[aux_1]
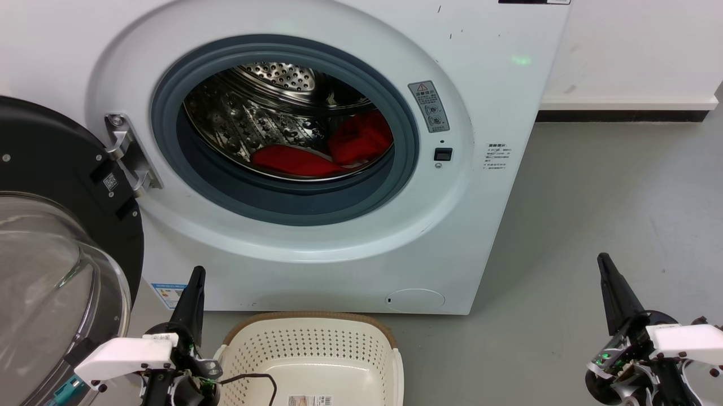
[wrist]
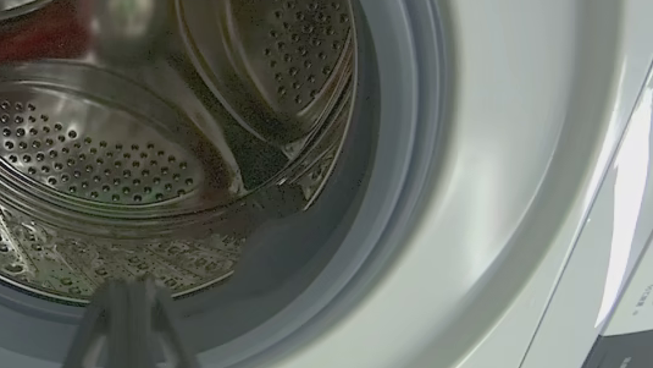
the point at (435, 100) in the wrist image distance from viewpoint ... 0.33 m
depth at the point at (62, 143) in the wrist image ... 0.67 m
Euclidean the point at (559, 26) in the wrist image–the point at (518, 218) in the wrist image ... 0.10 m
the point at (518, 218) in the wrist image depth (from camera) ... 0.36 m
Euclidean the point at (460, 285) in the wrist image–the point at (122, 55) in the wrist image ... 0.45 m
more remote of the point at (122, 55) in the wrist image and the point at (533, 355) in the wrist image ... The point at (122, 55) in the wrist image
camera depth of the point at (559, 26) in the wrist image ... 0.32 m
